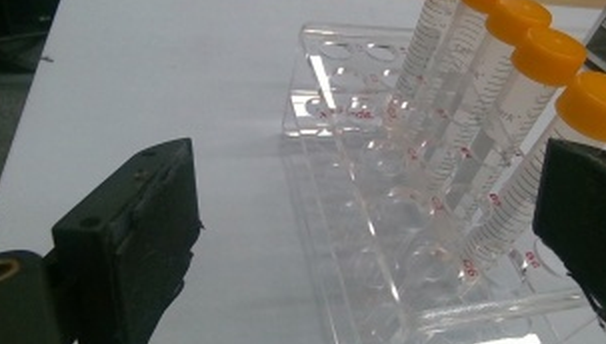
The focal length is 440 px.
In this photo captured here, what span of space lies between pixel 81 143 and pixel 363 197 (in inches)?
6.61

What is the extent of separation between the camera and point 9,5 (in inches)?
48.30

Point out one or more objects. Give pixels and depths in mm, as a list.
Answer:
- tubes (499, 117): 156 mm
- rack (349, 107): 179 mm

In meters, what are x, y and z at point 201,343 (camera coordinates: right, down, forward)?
(-0.040, 0.068, 0.177)

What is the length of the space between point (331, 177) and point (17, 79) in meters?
1.33

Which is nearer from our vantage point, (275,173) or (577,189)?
(577,189)

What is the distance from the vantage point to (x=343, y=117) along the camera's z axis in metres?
0.17

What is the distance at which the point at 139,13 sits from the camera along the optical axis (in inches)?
13.00

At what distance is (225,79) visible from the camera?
292 mm

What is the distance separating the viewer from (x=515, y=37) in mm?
149

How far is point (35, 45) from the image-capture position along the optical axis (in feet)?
4.26

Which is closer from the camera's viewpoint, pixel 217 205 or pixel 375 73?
pixel 375 73

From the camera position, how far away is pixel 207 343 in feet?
0.58

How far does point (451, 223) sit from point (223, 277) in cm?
10.4

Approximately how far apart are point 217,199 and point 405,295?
0.415ft

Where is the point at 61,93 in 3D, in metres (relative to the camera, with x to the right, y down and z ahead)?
(-0.143, -0.047, 0.260)

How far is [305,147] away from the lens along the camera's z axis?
0.25m

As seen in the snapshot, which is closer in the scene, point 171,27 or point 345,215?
point 345,215
